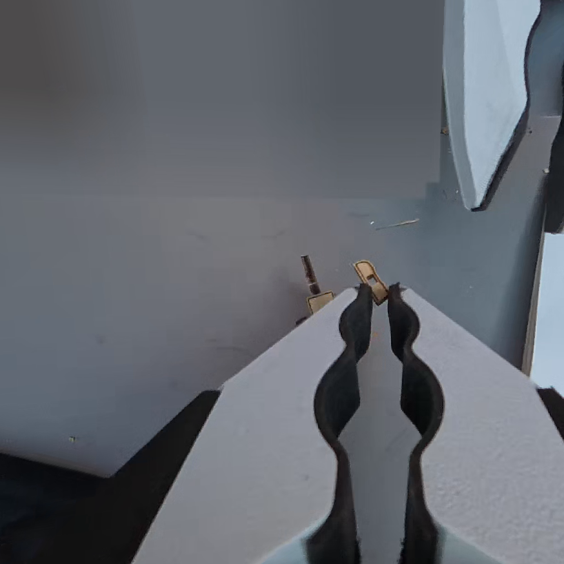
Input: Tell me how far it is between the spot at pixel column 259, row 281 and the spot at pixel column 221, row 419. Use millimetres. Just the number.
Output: 123
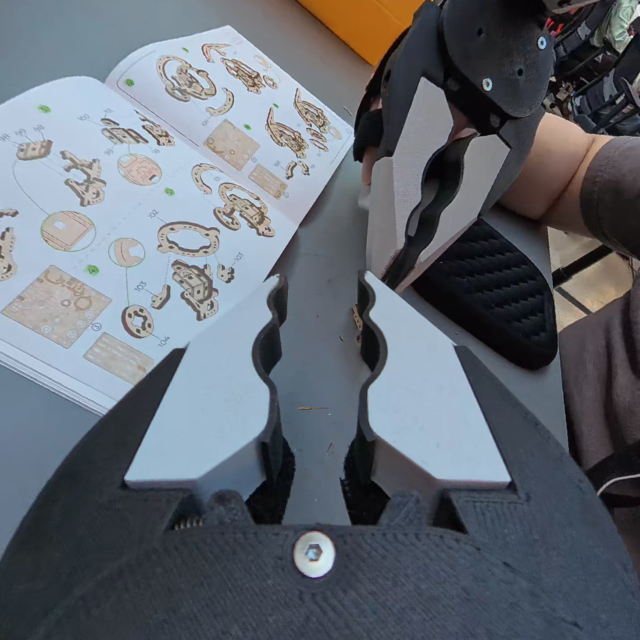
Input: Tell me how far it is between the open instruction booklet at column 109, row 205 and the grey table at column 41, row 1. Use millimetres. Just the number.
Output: 162
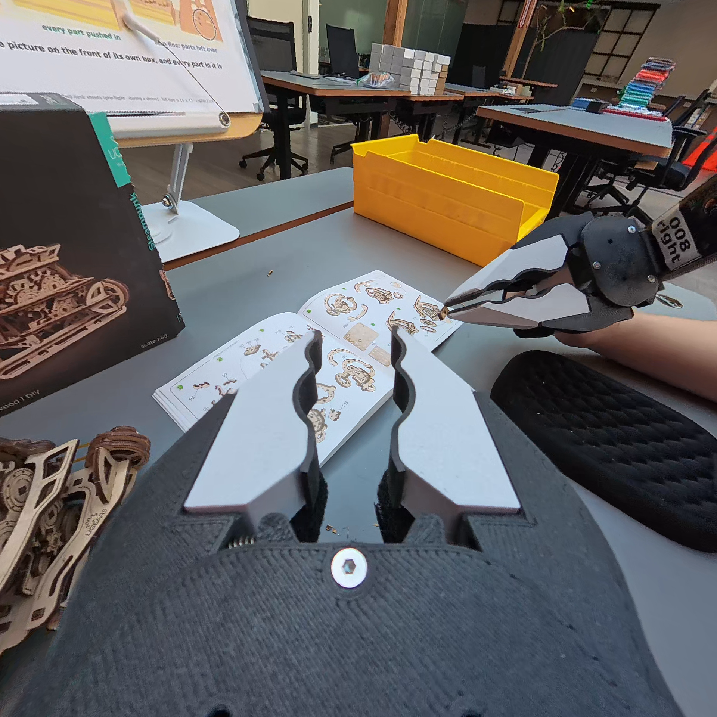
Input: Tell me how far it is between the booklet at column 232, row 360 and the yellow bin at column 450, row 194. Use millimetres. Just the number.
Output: 370
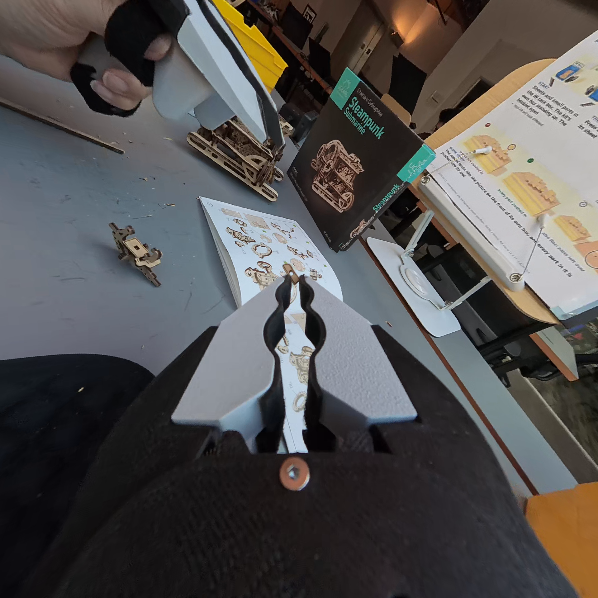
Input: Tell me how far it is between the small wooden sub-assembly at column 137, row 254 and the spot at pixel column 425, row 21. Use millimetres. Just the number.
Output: 7617
